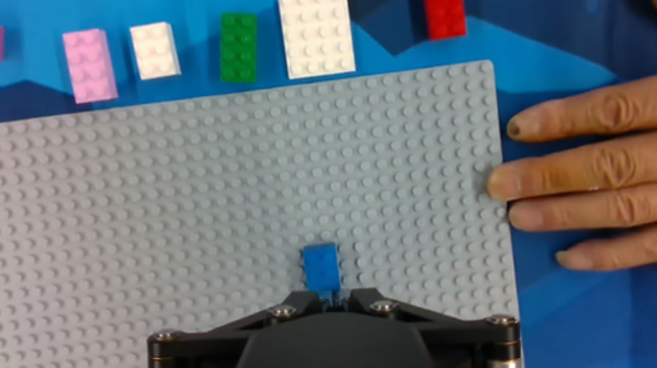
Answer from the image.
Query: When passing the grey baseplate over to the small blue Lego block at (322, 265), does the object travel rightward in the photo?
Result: yes
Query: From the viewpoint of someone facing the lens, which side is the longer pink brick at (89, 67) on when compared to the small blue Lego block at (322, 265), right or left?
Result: right
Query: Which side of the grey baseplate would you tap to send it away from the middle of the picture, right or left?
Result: right
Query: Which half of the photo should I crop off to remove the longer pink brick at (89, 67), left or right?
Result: left
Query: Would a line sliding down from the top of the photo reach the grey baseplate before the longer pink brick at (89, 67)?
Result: no
